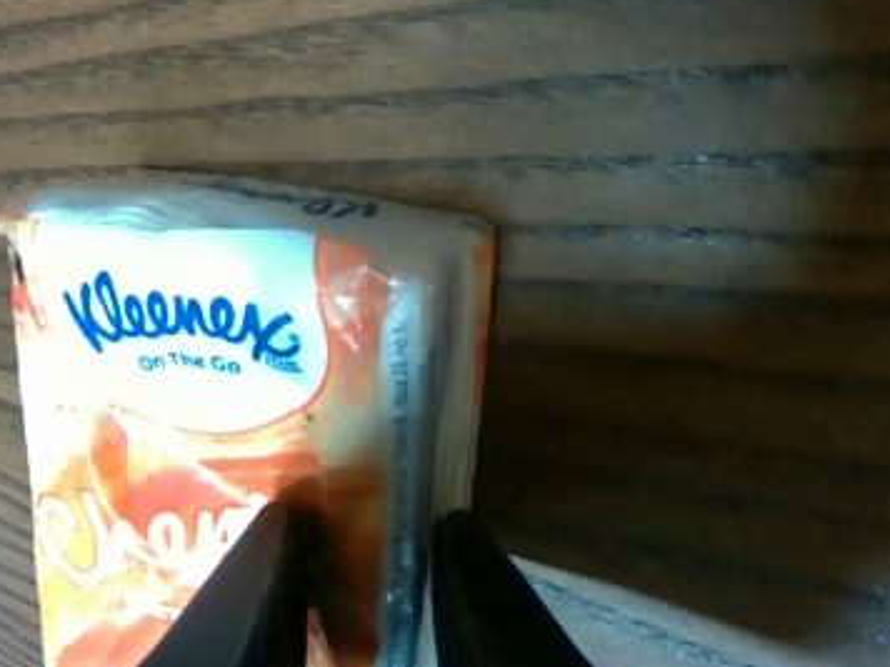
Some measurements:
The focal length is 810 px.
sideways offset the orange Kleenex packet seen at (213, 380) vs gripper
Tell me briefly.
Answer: 18 mm left, more or less.
